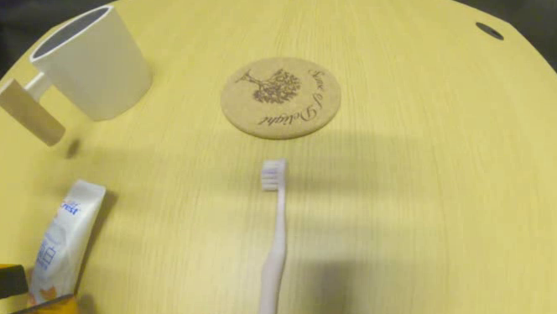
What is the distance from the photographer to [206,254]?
0.434 ft

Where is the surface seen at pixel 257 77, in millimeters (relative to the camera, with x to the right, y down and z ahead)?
(-14, -64, 186)

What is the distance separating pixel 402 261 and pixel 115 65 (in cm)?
22.2

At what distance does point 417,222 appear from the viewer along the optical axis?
136 millimetres

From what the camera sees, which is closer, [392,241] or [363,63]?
[392,241]

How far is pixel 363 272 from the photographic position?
0.407ft

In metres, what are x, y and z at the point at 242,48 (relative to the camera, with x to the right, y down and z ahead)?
(-0.030, -0.107, 0.219)

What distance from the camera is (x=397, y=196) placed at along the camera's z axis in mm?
144

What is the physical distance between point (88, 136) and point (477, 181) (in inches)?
11.04

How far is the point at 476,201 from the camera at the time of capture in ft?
0.46

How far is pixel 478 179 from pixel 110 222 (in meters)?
0.24

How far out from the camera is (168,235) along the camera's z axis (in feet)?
0.45

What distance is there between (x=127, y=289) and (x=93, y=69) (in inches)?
6.11

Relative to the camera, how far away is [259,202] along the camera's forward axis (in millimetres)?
146

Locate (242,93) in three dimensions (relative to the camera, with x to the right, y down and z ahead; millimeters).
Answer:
(-23, -49, 179)

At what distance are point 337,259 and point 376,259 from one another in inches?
0.82

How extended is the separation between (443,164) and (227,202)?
0.13 metres

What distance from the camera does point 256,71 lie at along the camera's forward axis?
0.623ft

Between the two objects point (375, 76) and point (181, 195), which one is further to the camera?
point (375, 76)

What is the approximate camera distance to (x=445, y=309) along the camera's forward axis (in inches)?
4.31

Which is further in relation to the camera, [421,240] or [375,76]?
[375,76]
